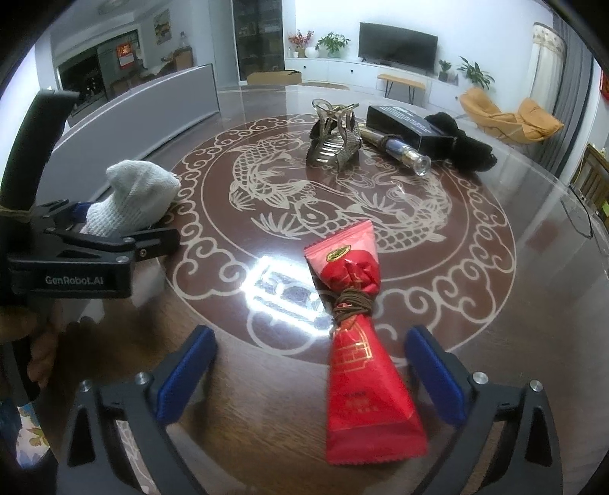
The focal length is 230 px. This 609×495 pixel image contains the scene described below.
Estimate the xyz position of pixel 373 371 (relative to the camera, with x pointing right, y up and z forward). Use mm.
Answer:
(23, -39, 74)

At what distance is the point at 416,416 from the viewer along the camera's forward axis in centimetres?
6.4

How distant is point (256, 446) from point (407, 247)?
142 mm

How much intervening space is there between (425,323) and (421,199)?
0.108 meters

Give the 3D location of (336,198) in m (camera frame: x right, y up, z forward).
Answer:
(0.022, 0.047, 0.171)

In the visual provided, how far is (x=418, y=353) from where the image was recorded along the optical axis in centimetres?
8.8

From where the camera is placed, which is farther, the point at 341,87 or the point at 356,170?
the point at 341,87

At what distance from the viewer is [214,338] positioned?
0.340 feet

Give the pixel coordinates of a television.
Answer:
(398, 48)

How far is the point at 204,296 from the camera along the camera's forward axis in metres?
0.123

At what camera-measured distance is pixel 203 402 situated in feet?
0.290

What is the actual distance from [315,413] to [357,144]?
0.214 meters

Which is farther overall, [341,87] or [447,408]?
[341,87]

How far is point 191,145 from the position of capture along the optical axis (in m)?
0.247

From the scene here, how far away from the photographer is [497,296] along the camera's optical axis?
4.61 inches

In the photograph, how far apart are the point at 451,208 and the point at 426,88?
2583 millimetres

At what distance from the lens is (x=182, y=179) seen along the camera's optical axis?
196mm

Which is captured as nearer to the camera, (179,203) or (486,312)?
(486,312)
